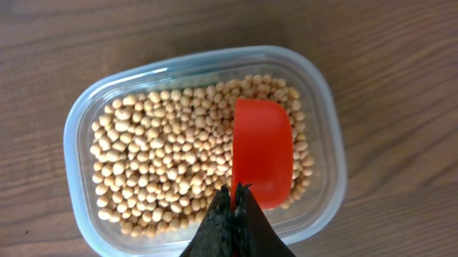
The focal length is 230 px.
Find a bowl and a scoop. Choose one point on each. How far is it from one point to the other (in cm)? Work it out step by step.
Bowl: pixel (193, 71), depth ≈ 14.1 cm
Scoop: pixel (262, 134), depth ≈ 11.3 cm
Gap across the image ≈ 5.3 cm
Depth gap = 14.1 - 11.3 = 2.8 cm
Distance = √(gap across the image² + depth gap²) = √(5.3² + 2.8²) = 6.0 cm
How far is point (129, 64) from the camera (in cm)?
20.9
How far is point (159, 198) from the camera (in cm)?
15.2
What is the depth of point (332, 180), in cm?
13.2
